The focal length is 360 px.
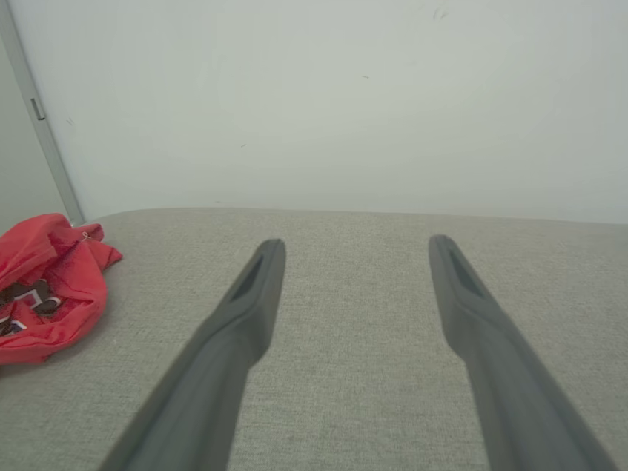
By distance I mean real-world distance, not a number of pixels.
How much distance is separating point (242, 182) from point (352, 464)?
1.814 feet

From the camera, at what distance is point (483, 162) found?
1.923 ft

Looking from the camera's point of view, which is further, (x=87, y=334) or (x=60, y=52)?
(x=60, y=52)

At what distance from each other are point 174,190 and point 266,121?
22.9 cm

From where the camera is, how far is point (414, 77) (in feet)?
1.795

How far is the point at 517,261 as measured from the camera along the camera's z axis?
0.356 metres

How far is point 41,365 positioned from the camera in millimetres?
291

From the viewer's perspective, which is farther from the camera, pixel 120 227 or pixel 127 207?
pixel 127 207

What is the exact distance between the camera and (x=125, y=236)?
46.8cm

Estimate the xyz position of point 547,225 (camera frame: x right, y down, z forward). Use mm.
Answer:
(305, -12, 434)

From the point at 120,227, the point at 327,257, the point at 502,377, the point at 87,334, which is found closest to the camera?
the point at 502,377

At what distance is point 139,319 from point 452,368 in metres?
0.252

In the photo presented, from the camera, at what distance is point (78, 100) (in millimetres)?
665

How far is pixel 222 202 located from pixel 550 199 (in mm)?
605

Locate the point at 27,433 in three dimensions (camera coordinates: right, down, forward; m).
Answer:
(-0.173, 0.121, 0.244)

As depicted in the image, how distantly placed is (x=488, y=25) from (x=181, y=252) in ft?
1.721

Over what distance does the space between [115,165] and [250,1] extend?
38.8 centimetres

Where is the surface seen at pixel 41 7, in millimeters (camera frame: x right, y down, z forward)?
(-420, -353, 594)

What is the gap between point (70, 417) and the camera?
0.250m

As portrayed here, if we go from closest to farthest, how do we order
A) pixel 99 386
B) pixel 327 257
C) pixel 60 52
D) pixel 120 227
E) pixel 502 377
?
pixel 502 377
pixel 99 386
pixel 327 257
pixel 120 227
pixel 60 52

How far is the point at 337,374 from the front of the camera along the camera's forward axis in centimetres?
25.5

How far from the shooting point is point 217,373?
73 mm

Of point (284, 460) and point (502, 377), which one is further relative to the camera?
point (284, 460)
